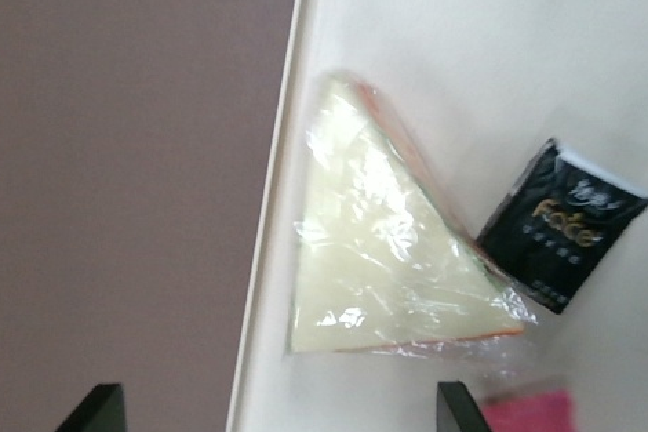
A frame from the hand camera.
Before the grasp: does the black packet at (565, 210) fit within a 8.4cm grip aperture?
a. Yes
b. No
a.
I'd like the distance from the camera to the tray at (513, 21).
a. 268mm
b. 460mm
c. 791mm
a.
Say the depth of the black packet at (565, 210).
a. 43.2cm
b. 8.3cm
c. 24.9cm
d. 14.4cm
c.
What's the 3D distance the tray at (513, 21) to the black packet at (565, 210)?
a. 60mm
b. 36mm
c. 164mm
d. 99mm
d.
